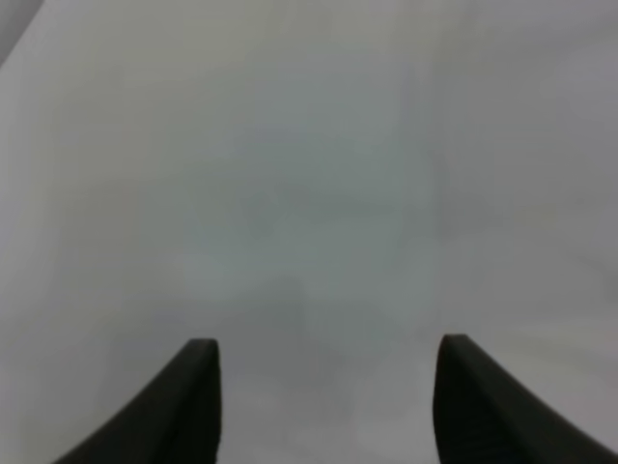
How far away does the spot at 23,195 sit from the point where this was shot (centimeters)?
Approximately 21.5 centimeters.

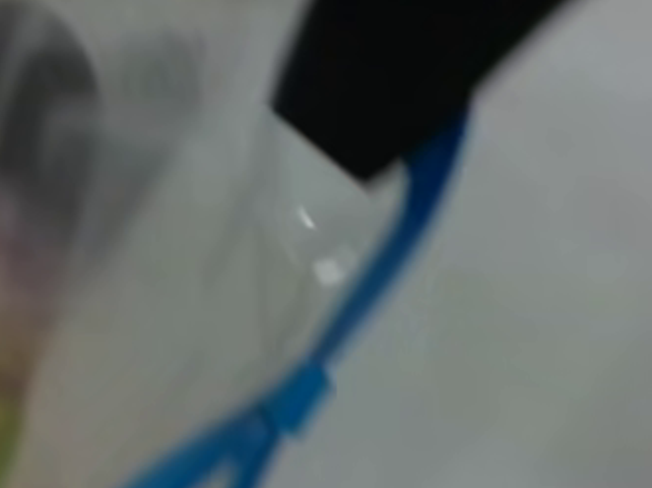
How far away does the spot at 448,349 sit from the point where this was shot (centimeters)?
Approximately 28.8 centimeters.

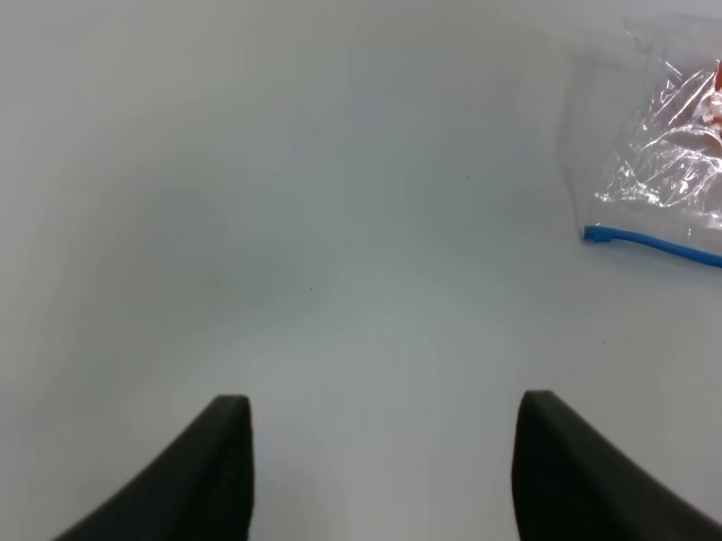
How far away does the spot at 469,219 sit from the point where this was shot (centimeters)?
Approximately 32.8 centimeters.

